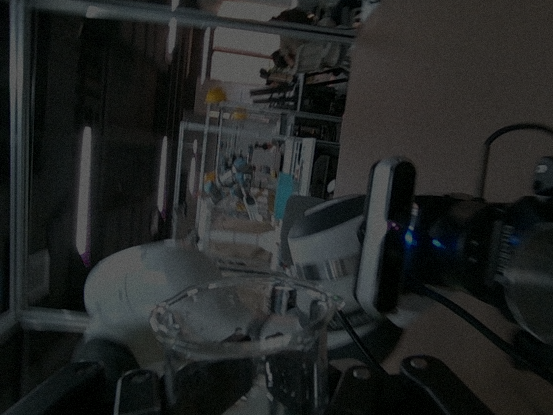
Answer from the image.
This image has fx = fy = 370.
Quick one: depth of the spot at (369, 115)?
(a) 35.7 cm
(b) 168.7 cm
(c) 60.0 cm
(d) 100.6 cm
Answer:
d
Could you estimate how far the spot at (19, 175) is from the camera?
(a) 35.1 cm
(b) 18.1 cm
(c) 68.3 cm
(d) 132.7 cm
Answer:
d
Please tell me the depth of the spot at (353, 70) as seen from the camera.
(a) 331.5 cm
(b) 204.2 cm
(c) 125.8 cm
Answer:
c
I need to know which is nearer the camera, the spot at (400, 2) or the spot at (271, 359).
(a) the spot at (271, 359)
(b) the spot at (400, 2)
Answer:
a
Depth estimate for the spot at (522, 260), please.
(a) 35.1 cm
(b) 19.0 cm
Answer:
b
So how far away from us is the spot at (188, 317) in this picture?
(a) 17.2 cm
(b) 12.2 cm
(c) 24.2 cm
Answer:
b
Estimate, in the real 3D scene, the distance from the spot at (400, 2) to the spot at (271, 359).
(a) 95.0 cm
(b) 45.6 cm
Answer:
a
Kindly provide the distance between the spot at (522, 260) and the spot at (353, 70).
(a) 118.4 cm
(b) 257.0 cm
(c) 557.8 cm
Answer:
a
